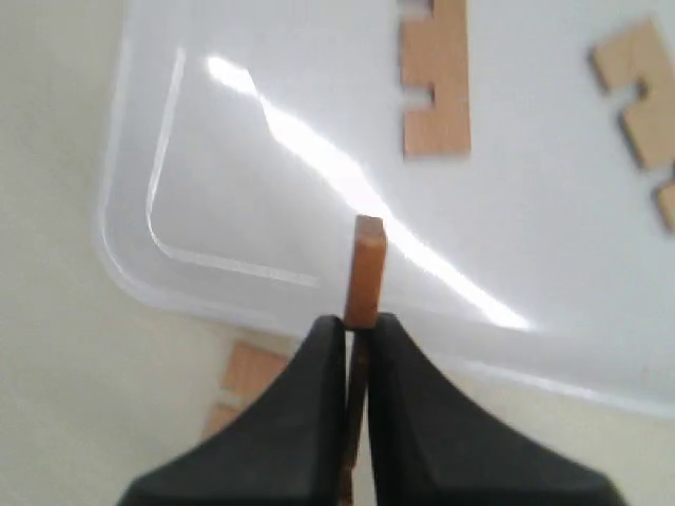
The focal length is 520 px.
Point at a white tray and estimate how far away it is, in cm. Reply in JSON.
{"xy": [233, 211], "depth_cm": 20.8}
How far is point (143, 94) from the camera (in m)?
0.205
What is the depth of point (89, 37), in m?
0.205
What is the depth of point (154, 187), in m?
0.208
